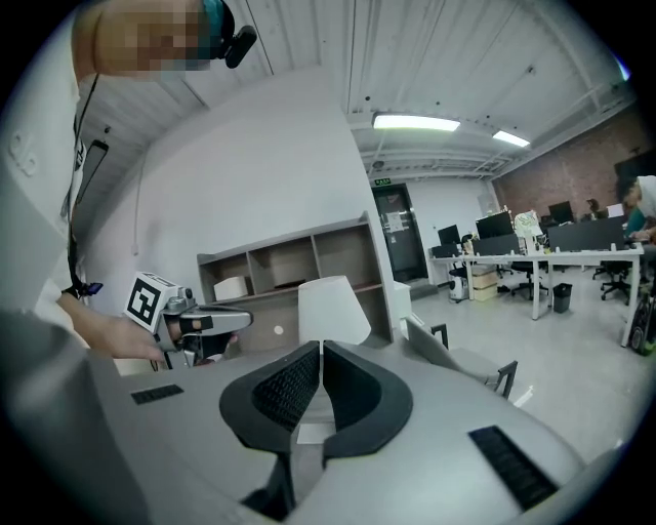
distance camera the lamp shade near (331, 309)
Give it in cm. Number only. 39.3
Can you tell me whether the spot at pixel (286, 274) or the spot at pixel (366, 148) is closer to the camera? spot at pixel (286, 274)
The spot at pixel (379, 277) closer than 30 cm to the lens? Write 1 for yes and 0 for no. 0
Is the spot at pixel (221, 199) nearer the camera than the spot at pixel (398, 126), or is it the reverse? spot at pixel (221, 199)
